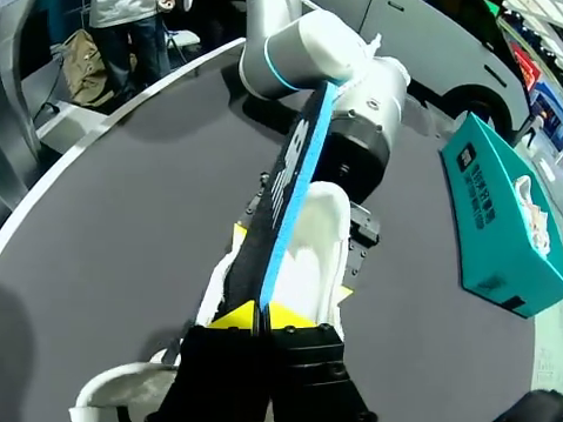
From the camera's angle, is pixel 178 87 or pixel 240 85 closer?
pixel 178 87

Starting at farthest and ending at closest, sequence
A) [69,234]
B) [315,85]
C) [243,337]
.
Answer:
[315,85]
[69,234]
[243,337]

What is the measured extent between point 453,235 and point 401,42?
87.22 inches

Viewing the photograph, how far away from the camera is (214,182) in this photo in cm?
30.5

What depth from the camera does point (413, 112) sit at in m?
0.623

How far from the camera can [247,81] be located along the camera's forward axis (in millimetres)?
340

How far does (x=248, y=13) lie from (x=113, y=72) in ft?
3.709

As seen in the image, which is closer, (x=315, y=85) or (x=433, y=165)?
(x=315, y=85)

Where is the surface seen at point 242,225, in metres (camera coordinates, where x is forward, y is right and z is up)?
(0.221, -0.035, -0.013)

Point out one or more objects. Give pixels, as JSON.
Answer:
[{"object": "insole", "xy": [292, 176]}]

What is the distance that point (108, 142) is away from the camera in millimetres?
305

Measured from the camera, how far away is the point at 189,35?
151.4cm

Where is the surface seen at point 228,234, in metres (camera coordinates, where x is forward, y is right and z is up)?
(0.268, -0.058, -0.026)

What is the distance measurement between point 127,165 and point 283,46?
26.2cm

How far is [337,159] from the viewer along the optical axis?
0.659 feet

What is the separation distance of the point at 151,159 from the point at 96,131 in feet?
0.486

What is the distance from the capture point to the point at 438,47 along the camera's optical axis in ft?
5.126

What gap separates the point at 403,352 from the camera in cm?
23.1
